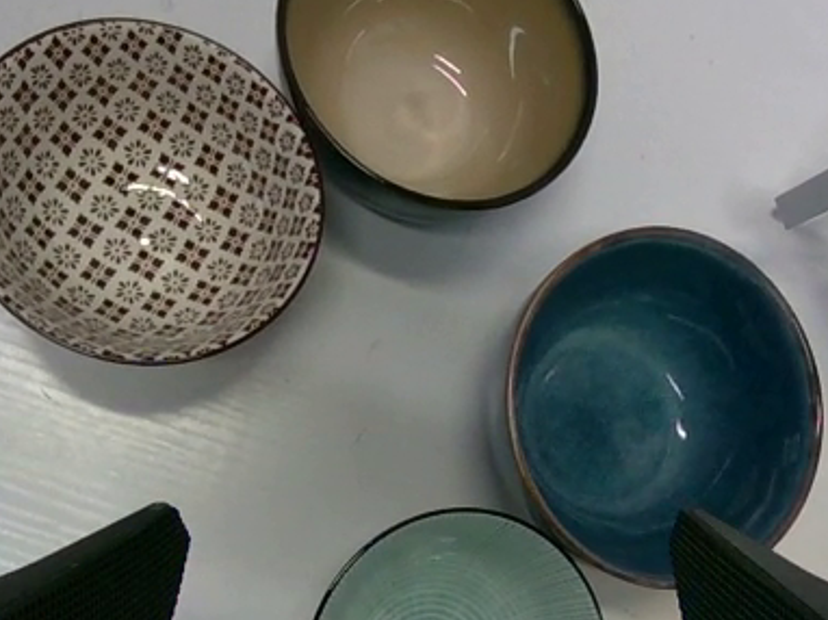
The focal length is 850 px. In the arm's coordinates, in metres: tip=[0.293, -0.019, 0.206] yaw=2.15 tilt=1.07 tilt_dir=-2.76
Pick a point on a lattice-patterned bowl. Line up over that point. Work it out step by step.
Lattice-patterned bowl: pixel (133, 189)
Going straight down, the gripper lands at: (271, 537)
Gap right in the image ≈ -0.060 m
Gap up in the image ≈ 0.128 m
Image right, in the arm's axes = (cos(yaw), sin(yaw)) = (cos(2.15), sin(2.15)) = (-0.547, 0.837)
Image up, in the arm's axes = (-sin(yaw), cos(yaw)) = (-0.837, -0.547)
Move = gap right × image right + gap up × image up = -0.060 × (-0.547, 0.837) + 0.128 × (-0.837, -0.547) = (-0.074, -0.120) m
New position = tip + move = (0.293, -0.019) + (-0.074, -0.120) = (0.219, -0.139) m
Length of the move = √((-0.074)² + (-0.120)²) = 0.141 m
Lined up before the move (within 0.02 m)? 0.141 ≥ 0.02, so no
